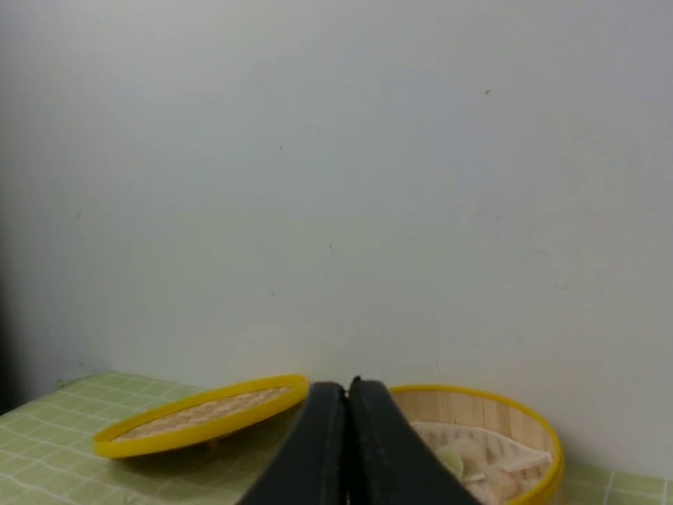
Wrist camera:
Which one is more distant from the lens: pixel x=15, y=461 or pixel x=558, y=174? Pixel x=15, y=461.
Which of pixel x=194, y=34 and pixel x=150, y=272 is the camera farther from? Pixel x=150, y=272.
Please compare pixel x=41, y=370 and pixel x=564, y=64 and say which is nearer to the camera. Pixel x=564, y=64.
Along the viewing direction, how far away is pixel x=476, y=96? About 64.1 centimeters.
dist pixel x=564, y=64 to pixel x=194, y=34? About 46.9 centimeters.
Kindly provide the distance between pixel x=476, y=96 and pixel x=558, y=174. About 11.2 centimeters.
Work out how far pixel x=150, y=272 is from pixel x=15, y=461. About 31.8 centimeters.
